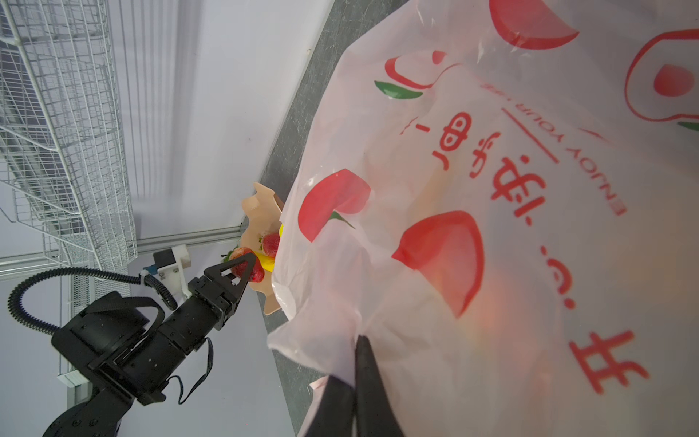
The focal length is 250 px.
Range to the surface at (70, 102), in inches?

roughly 9.0 inches

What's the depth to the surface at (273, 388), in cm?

roughly 70.6 centimeters

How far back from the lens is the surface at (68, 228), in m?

roughly 0.517 meters

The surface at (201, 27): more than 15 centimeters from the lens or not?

yes

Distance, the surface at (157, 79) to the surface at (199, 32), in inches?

roughly 4.1 inches

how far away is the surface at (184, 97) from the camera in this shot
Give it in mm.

roughly 435 millimeters

